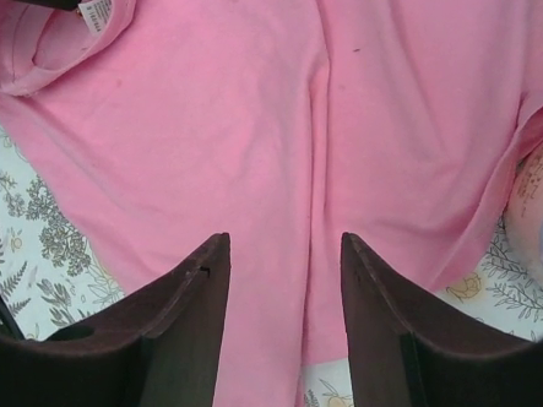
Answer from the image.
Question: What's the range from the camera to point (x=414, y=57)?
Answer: Around 10.8 inches.

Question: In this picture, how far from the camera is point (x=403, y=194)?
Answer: Point (x=403, y=194) sits about 10.9 inches away.

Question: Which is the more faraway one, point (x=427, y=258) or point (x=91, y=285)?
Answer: It's point (x=91, y=285).

